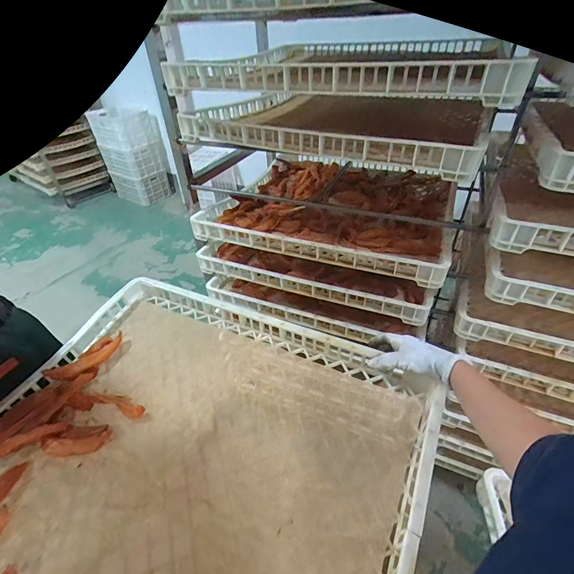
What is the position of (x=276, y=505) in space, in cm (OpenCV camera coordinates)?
(-1.5, 30.5, 46.0)

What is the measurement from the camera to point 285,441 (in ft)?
1.685

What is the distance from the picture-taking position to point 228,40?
44.87 inches

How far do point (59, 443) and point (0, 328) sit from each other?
0.235 meters

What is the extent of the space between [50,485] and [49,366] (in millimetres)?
226

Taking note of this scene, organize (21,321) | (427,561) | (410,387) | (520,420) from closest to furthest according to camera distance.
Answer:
1. (520,420)
2. (410,387)
3. (21,321)
4. (427,561)

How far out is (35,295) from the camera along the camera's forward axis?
2.042m

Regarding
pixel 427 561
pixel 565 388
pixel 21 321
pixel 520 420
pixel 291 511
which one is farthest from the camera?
pixel 427 561

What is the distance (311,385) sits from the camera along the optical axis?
58.2cm

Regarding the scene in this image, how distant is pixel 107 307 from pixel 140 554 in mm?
459

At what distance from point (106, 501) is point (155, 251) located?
221.4cm

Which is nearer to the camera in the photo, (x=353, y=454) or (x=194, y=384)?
(x=353, y=454)

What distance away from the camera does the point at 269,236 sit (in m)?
0.846

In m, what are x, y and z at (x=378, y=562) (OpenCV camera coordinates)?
(0.114, 0.346, 0.414)

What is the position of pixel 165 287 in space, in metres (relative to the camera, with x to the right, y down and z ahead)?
(-0.274, 0.001, 0.741)

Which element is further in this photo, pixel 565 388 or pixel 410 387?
pixel 565 388

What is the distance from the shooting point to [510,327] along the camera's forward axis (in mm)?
719

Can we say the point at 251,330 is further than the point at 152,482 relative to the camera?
Yes

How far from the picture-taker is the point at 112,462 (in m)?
0.506

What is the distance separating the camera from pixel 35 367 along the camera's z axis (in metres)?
0.622

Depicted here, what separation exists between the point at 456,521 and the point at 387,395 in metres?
0.939

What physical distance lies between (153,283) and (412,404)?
0.589m

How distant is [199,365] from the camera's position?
2.044 feet
